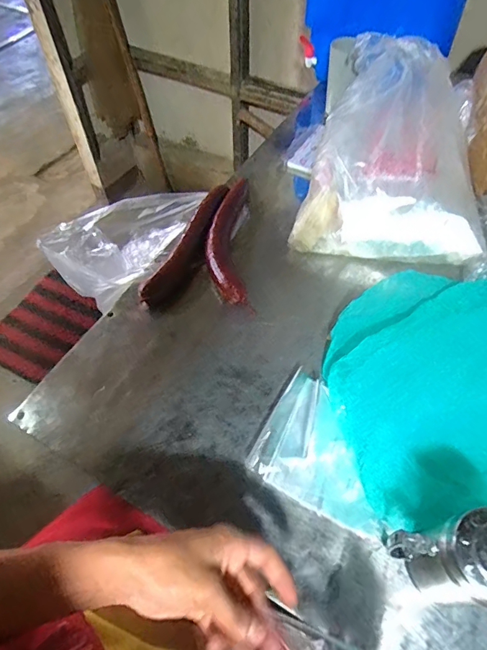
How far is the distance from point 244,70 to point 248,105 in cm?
10.4

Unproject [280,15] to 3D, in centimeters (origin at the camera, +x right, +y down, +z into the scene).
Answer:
(10.9, -91.1, 124.1)

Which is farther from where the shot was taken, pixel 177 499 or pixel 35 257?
pixel 35 257

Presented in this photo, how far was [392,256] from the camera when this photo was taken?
27.05 inches

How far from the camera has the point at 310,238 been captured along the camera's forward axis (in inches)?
27.54

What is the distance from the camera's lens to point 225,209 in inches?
29.28

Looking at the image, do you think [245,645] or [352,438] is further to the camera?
[352,438]

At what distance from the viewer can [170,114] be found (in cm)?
166.3

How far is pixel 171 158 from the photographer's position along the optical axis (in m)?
1.81

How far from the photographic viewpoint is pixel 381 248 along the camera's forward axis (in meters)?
0.68

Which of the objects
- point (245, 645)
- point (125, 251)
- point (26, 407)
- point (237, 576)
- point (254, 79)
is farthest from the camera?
point (254, 79)

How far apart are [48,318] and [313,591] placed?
1432 mm

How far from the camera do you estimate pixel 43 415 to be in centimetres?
57.1

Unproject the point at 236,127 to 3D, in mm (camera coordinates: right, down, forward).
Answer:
(-25, -753, 1602)

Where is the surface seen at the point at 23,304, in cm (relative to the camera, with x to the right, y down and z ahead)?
(-83.7, -7.9, 160.1)

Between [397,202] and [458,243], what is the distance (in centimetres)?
11.0

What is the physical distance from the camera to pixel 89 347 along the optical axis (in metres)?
0.63

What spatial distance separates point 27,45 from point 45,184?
3.076ft

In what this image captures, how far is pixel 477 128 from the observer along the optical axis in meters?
0.79

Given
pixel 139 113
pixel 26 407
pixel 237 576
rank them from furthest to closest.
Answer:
1. pixel 139 113
2. pixel 26 407
3. pixel 237 576

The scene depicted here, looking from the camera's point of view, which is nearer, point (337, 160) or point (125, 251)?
point (337, 160)

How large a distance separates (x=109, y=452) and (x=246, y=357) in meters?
0.23

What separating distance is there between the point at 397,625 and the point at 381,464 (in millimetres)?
162
